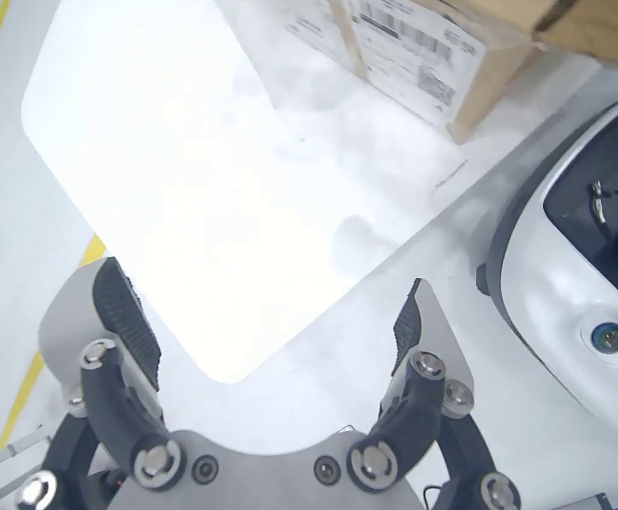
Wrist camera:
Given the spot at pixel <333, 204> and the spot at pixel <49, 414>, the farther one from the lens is the spot at pixel <49, 414>.
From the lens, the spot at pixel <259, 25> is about 29.6 centimeters away.
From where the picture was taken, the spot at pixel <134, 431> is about 5.8 centimeters away.
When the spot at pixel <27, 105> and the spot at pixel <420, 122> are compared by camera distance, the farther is the spot at pixel <27, 105>.
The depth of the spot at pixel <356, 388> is 94.9 centimeters.
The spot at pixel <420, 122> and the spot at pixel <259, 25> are 19.5 centimeters apart.
